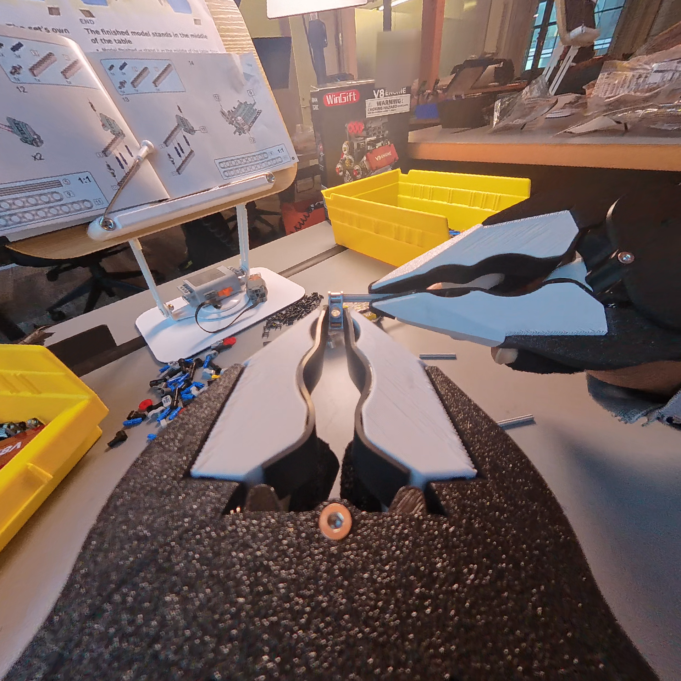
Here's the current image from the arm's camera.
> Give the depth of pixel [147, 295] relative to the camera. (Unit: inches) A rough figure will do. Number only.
20
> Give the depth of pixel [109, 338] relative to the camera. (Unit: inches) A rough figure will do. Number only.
16
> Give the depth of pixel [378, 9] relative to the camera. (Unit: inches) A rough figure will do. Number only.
106
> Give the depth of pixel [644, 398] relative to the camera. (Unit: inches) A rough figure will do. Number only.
8
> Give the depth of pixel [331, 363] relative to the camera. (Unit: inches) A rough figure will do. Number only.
13
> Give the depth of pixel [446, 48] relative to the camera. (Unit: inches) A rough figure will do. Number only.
147
